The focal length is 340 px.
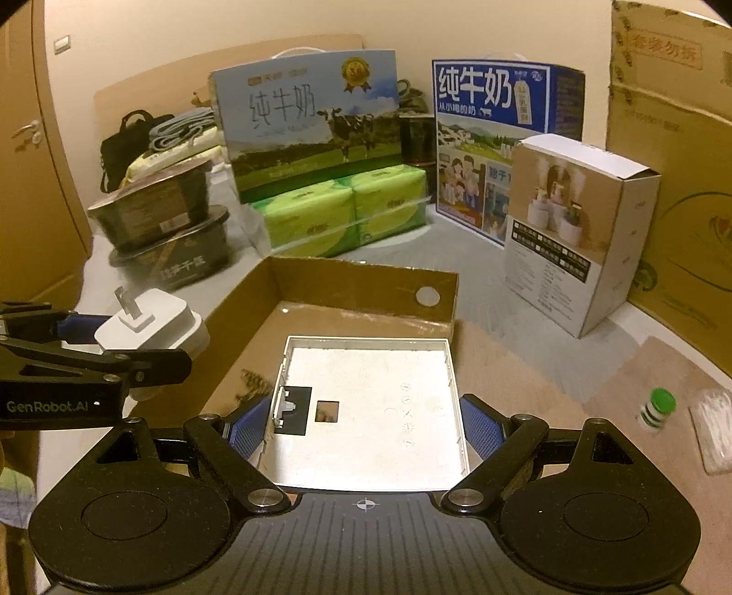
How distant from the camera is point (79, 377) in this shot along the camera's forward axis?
0.277 ft

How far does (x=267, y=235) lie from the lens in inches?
16.58

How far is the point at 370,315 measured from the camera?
1.221ft

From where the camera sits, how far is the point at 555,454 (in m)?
0.079

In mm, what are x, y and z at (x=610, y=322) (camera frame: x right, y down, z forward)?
(292, 7, 332)

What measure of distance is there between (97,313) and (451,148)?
63.9 cm

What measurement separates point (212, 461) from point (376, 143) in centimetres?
51.5

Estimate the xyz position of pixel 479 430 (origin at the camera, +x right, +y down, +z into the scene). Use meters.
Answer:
(0.040, 0.039, 0.109)

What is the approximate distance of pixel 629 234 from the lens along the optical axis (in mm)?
262

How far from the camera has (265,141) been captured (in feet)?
1.330

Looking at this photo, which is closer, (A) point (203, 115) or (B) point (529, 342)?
(B) point (529, 342)

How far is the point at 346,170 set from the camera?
485 millimetres

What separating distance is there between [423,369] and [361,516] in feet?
0.360

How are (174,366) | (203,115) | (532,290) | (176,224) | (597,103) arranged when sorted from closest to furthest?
(174,366)
(532,290)
(176,224)
(597,103)
(203,115)

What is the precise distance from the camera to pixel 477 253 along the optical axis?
46.5 centimetres

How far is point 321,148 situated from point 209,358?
0.330 meters

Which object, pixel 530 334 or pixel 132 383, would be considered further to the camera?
pixel 530 334

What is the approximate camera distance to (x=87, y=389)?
0.084 metres

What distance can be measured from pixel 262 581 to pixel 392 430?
10.3cm

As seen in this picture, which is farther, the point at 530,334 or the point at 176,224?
the point at 176,224

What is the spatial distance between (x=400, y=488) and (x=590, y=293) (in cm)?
28.2

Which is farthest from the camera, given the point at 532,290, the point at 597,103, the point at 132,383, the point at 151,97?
the point at 151,97

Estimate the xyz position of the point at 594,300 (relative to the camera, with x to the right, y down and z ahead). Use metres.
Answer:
(0.230, -0.016, 0.288)
